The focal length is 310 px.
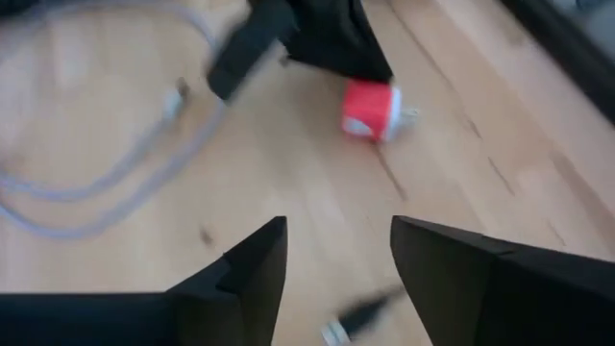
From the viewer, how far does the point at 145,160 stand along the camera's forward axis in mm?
233

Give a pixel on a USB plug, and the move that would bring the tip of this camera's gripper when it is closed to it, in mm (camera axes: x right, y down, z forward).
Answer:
(178,96), offset (-118, -83, 146)

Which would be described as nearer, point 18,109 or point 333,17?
point 333,17

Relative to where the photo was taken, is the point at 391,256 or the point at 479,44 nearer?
the point at 391,256

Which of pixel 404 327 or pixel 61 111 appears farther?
pixel 61 111

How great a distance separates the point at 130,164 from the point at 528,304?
0.820 feet

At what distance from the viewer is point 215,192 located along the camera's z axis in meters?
0.223

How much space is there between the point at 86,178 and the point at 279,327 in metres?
0.176

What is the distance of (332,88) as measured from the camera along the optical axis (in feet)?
0.843

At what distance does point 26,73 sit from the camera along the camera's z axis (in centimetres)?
26.5

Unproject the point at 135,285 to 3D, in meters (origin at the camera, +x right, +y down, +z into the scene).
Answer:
(-0.112, 0.071, 0.199)

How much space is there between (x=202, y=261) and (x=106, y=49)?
0.700ft

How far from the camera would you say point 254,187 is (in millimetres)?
224

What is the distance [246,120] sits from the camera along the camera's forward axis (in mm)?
246

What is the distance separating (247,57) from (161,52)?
0.164 meters

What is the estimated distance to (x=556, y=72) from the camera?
262 mm

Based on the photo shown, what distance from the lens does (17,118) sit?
24.8 cm

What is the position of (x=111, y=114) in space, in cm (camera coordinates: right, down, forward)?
(-15.8, -4.8, 24.8)
